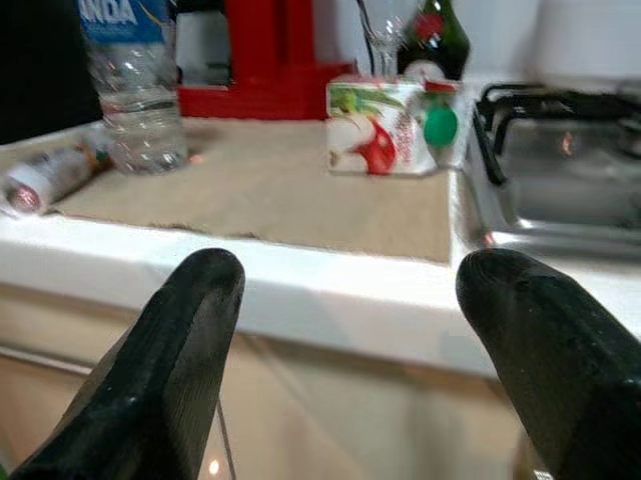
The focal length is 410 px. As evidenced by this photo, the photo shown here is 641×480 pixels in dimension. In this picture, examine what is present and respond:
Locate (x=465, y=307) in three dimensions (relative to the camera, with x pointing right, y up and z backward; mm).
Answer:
(36, -18, -101)

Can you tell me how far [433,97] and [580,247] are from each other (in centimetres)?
15.6

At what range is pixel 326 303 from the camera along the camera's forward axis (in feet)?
0.62

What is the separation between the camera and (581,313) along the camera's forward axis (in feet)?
0.22

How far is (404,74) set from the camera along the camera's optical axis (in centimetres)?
55.4

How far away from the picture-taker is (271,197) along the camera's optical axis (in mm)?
276

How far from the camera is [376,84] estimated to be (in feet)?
0.96

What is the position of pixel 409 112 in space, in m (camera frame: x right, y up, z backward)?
(0.064, 0.090, -0.294)

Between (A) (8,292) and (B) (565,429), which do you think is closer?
(B) (565,429)

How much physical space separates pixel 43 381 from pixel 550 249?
1.223ft

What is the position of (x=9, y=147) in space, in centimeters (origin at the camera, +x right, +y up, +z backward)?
(-32.4, 9.3, -41.9)

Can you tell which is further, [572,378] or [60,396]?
[60,396]

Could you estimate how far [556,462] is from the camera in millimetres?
70

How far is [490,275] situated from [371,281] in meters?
0.10

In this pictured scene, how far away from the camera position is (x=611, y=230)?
198 mm

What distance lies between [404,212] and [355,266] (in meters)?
0.07

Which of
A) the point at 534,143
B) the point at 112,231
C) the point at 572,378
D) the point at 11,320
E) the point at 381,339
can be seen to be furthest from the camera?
the point at 534,143

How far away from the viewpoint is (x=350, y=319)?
18.9cm

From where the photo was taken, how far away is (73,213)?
26.3 centimetres

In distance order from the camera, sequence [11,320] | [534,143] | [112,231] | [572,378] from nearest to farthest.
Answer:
1. [572,378]
2. [112,231]
3. [11,320]
4. [534,143]

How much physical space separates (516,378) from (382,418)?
0.17 meters

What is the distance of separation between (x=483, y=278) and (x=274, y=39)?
479mm

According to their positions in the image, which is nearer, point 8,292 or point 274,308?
point 274,308
